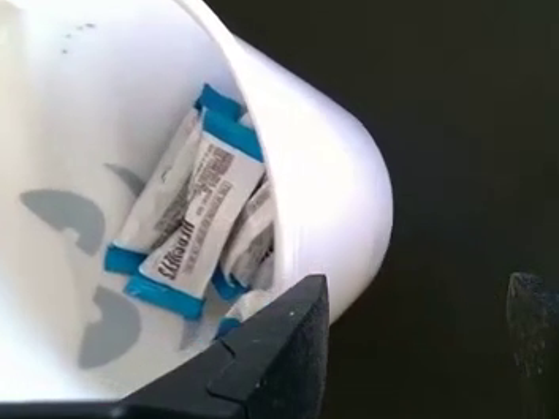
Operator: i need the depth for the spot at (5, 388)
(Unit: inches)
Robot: Depth: 7.1in.
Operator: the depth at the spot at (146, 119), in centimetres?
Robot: Depth: 21.8cm.
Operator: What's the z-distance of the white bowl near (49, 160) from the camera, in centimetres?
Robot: 20.2cm.
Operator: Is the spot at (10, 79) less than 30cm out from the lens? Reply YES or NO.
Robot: YES
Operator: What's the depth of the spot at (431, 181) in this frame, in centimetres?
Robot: Approximately 21.2cm.
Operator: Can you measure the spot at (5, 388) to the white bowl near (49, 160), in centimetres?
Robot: roughly 7.8cm
